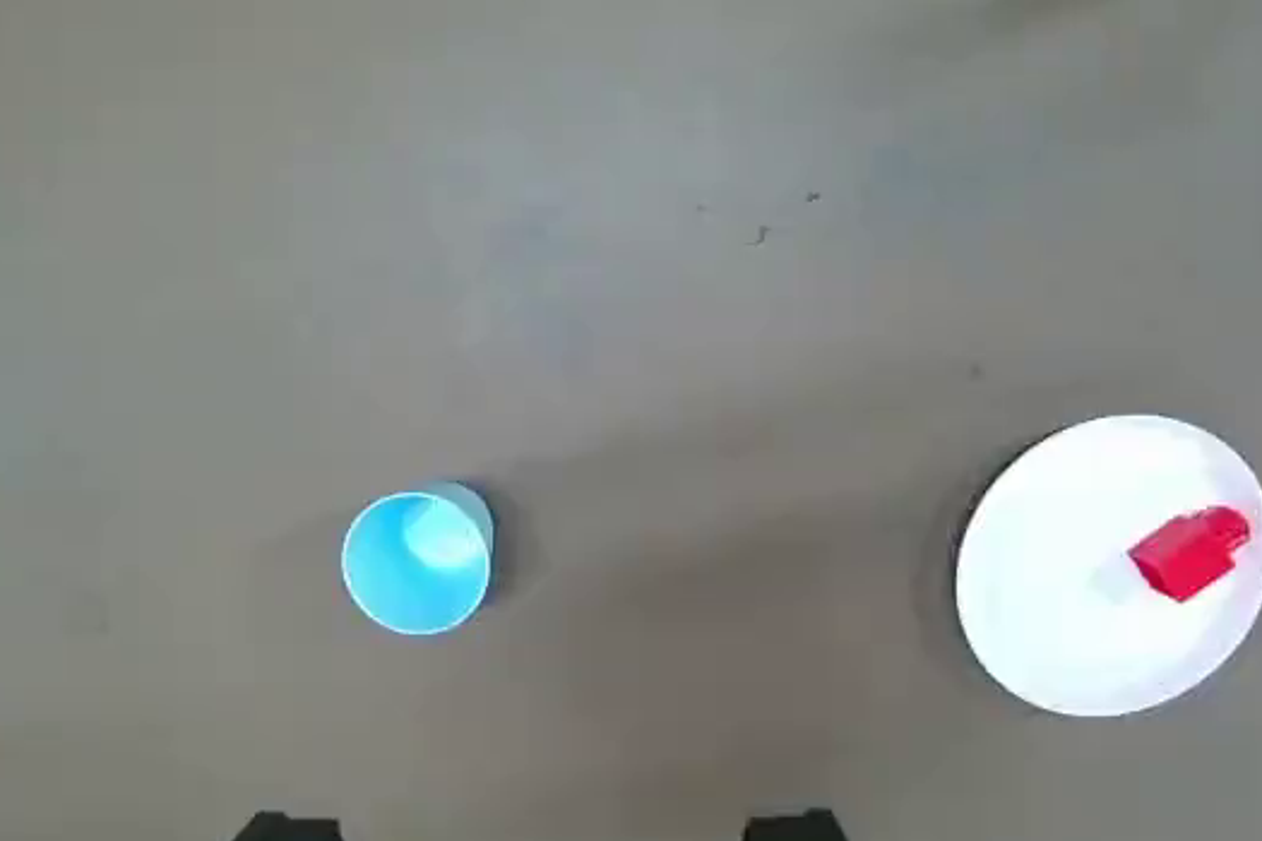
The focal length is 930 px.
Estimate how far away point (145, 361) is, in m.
0.535
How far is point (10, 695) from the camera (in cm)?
59.0
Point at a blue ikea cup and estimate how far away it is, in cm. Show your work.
Position in the image: (417, 553)
Edges: (417, 491), (417, 635)
Size in the image = 635 − 491 = 144 px
Actual size ≈ 8.2 cm
Distance from the camera = focal length × actual size / size in the image = 930 × 8.2 / 144 = 53.0 cm
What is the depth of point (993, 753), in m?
0.588
